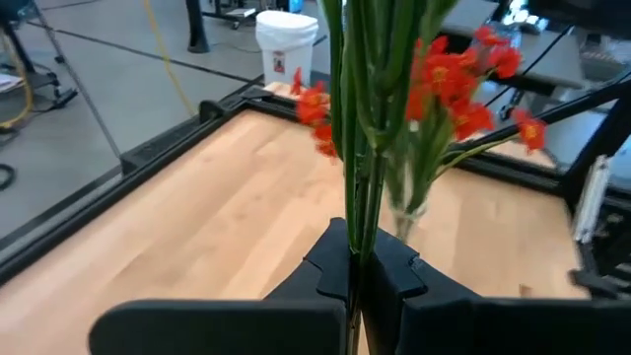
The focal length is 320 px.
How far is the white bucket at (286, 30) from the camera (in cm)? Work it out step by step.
Real size ~ 40.4 cm
Edges: (260, 47), (311, 48)
Apparent size = sqrt((311 - 260)**2 + (48 - 47)**2) = 51 px
Distance from the camera = focal length * real size / apparent size = 320 * 40.4 / 51 = 253.5 cm
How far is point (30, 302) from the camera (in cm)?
39.3
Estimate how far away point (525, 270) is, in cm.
49.3
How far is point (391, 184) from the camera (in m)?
0.358
